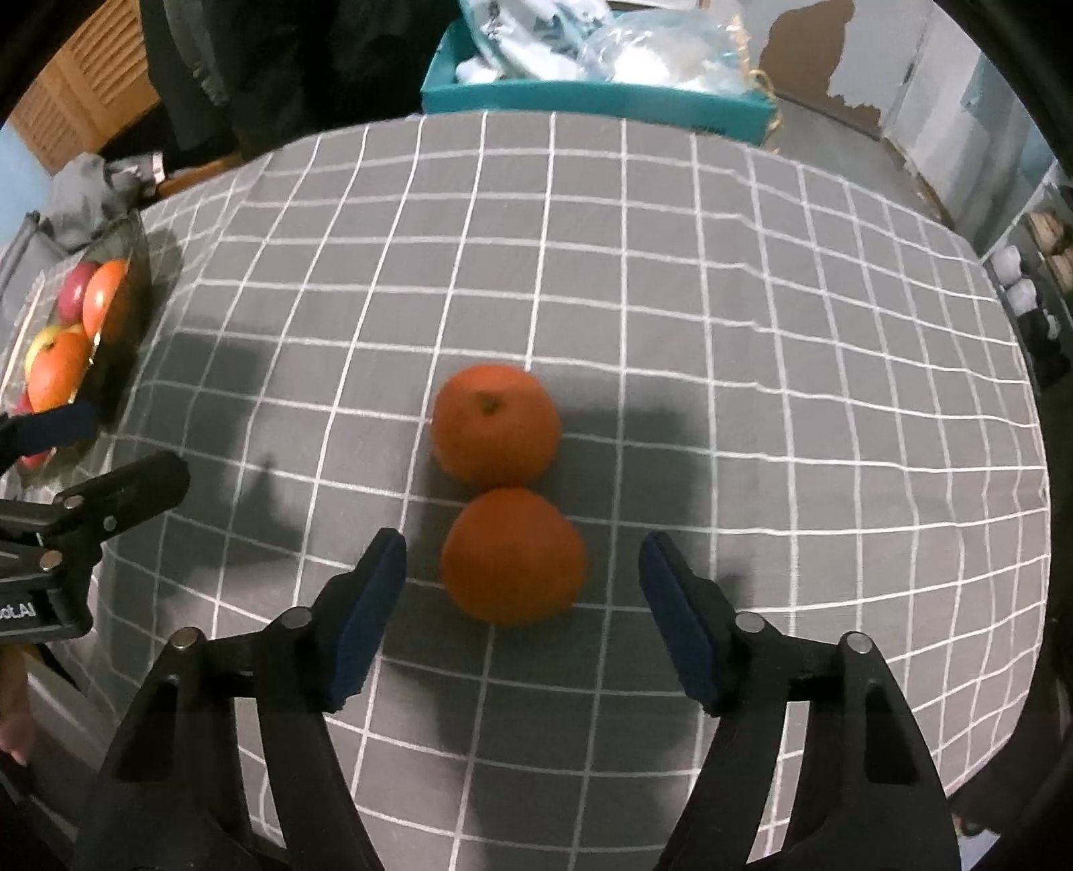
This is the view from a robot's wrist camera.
Operator: Would the test x > width / 2 evaluate to true for the grey checked cloth at (784, 370)?
Robot: Yes
Operator: If you kept only the pixel columns with index above width / 2, would the part of the grey checked cloth at (784, 370) still be visible?
Robot: Yes
